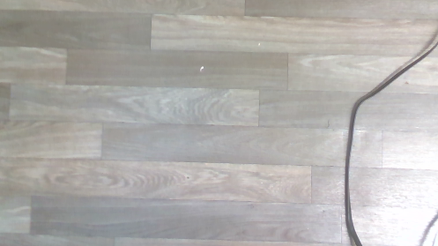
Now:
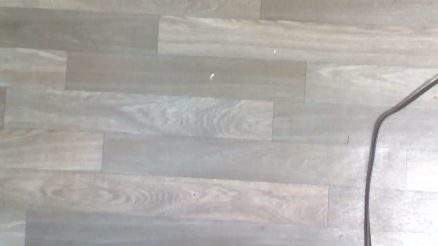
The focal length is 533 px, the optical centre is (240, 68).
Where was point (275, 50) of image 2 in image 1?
[259, 43]
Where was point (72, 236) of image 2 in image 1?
[75, 220]
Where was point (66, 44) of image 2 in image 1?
[66, 42]
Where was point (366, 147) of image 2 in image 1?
[345, 130]
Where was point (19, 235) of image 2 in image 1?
[25, 220]
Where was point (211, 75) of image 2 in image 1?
[201, 67]
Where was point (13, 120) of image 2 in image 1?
[18, 113]
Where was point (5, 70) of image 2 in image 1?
[10, 68]
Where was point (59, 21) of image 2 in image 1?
[59, 21]
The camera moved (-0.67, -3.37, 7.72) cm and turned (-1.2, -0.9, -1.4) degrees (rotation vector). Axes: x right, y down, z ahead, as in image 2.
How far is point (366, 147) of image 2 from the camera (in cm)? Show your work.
Match in image 1: (345, 130)
Lens distortion: small
Without the rotation = (345, 130) rotated by (1.2, 0.9, 1.4) degrees = (352, 122)
Disparity in y = 122 − 147 = -25 px
Pixels from centre = 122 − 68 = 54 px
Depth = (focal length × move down − pixels from centre × move ahead) / disparity = (533 × (-3.37) − 54 × 7.72) / (-25) = (-1796.21 − 416.88) / (-25) = -2213.09 / (-25) = 88.5 cm
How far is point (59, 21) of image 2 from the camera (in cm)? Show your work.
Match in image 1: (59, 21)
Lens distortion: small
Without the rotation = (59, 21) rotated by (1.2, 0.9, 1.4) degrees = (69, 6)
Disparity in y = 6 − 21 = -15 px
Pixels from centre = 6 − 68 = -62 px
Depth = (focal length × move down − pixels from centre × move ahead) / disparity = (533 × (-3.37) − (-62) × 7.72) / (-15) = (-1796.21 − (-478.64)) / (-15) = -1317.57 / (-15) = 87.8 cm
